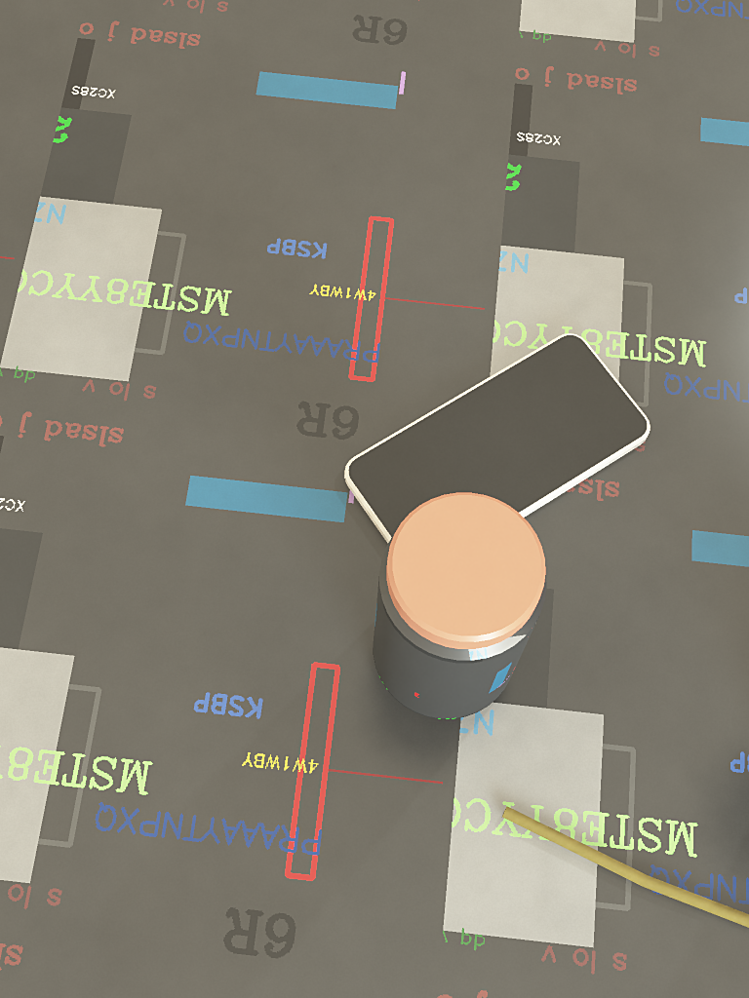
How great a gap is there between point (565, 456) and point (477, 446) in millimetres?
48

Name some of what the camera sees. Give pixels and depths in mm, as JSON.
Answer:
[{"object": "phone", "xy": [505, 438], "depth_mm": 749}]

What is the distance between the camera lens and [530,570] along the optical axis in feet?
1.918

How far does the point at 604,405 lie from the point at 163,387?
0.244m

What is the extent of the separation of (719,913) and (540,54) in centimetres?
52.0

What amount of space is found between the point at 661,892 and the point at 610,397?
0.868 feet

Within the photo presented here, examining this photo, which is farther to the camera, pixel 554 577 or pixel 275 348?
pixel 275 348

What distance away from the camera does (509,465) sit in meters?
0.743

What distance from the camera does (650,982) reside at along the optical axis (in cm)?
65.3

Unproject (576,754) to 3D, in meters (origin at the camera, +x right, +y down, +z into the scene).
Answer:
(0.102, 0.129, 0.693)

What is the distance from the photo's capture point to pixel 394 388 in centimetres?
76.8

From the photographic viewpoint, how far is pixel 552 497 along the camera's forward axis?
0.740 m

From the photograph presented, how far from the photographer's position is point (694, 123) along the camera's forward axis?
2.761 feet

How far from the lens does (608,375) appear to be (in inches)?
30.14

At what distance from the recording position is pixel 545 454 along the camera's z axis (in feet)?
2.449

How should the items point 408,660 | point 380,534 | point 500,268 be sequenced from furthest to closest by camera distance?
point 500,268 > point 380,534 > point 408,660

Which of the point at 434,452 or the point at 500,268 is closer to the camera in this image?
the point at 434,452

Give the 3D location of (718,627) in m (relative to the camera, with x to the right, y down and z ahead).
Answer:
(0.180, 0.067, 0.721)
